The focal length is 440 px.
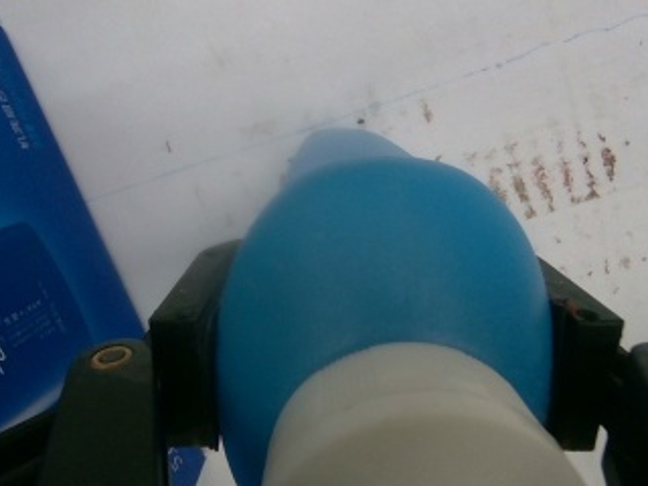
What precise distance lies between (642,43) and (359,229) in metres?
0.216

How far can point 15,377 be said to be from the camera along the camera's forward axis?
0.476 feet

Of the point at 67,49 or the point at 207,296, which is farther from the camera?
the point at 67,49

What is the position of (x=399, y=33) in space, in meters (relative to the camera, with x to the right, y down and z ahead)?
(0.035, -0.096, 0.200)

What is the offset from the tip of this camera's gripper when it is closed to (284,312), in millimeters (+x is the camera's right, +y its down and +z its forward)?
(-15, 3, -44)

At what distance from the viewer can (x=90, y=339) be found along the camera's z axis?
0.187m

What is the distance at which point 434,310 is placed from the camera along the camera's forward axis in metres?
0.067

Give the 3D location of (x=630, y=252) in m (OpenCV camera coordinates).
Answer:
(0.162, 0.005, 0.232)

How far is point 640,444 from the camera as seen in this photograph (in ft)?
0.211

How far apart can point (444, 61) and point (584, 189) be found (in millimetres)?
96

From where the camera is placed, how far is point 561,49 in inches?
8.02

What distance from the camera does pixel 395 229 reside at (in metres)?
0.070

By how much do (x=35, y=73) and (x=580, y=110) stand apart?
258 mm

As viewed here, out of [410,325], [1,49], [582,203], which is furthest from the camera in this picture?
[582,203]

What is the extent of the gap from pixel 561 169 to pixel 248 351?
204 mm

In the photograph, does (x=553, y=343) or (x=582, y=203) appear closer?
(x=553, y=343)

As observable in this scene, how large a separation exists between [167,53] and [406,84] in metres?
0.111

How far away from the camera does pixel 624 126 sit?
21.4 centimetres

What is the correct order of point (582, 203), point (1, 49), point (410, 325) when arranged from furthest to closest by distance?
1. point (582, 203)
2. point (1, 49)
3. point (410, 325)

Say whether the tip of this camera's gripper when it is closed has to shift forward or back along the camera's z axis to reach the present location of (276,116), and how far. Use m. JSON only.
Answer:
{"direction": "forward", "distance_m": 0.095}

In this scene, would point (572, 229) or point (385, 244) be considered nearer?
point (385, 244)

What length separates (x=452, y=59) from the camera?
8.02 inches

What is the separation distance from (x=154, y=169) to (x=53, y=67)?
63 millimetres

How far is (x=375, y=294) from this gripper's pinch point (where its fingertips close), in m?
0.047

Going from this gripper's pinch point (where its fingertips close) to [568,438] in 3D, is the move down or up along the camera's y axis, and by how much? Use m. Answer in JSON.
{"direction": "down", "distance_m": 0.028}

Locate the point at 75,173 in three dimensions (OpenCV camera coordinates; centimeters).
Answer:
(-12.2, -3.4, 21.4)

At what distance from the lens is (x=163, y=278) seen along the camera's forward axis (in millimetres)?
228
